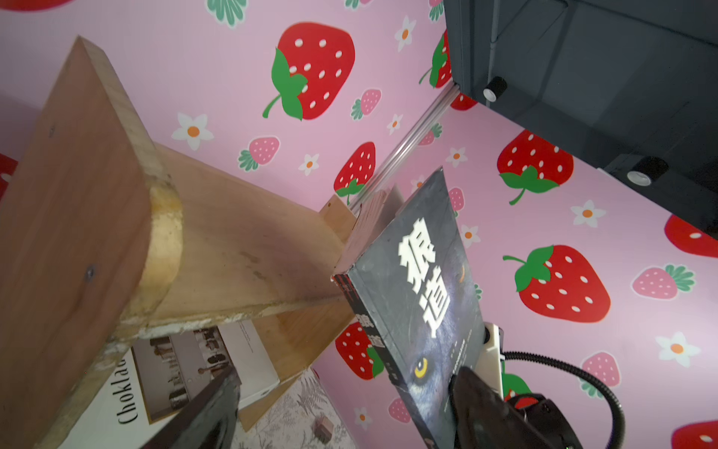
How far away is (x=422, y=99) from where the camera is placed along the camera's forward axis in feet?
2.508

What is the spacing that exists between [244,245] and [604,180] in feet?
2.659

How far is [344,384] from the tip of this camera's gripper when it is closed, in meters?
0.847

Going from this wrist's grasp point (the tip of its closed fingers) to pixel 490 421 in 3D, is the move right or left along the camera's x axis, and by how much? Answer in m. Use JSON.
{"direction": "right", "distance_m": 0.041}

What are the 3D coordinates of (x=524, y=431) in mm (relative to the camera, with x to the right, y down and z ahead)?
(44, 46, 63)

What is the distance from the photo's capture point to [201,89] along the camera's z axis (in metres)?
0.400

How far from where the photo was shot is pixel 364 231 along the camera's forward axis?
0.184 metres

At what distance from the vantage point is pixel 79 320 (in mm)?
127

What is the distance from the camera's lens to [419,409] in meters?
0.193

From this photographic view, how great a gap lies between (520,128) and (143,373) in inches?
36.37

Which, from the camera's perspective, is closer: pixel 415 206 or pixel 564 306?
pixel 415 206

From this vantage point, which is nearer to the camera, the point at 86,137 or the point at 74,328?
the point at 74,328

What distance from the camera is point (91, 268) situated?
0.128 meters

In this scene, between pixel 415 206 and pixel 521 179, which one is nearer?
pixel 415 206

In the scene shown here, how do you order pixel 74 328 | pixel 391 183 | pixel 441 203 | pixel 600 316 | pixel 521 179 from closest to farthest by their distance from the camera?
pixel 74 328
pixel 441 203
pixel 600 316
pixel 521 179
pixel 391 183

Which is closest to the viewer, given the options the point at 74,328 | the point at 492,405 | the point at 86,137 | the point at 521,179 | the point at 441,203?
the point at 492,405

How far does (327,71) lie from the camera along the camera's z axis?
513 millimetres

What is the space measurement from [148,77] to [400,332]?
452 mm

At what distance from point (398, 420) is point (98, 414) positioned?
73.9cm

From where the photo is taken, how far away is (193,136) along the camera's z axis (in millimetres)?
438

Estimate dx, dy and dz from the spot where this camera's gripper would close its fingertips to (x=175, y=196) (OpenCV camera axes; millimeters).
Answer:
(-83, -69, 27)

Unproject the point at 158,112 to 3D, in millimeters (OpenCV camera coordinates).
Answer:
(-291, -178, 385)

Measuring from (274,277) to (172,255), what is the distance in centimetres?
12.4

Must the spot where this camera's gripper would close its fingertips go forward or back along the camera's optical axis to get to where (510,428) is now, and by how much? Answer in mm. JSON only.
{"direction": "back", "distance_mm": 30}

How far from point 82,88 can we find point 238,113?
0.324 meters

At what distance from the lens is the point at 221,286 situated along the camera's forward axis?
17.9cm

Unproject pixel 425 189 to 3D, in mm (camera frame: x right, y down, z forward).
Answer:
(63, -35, 207)
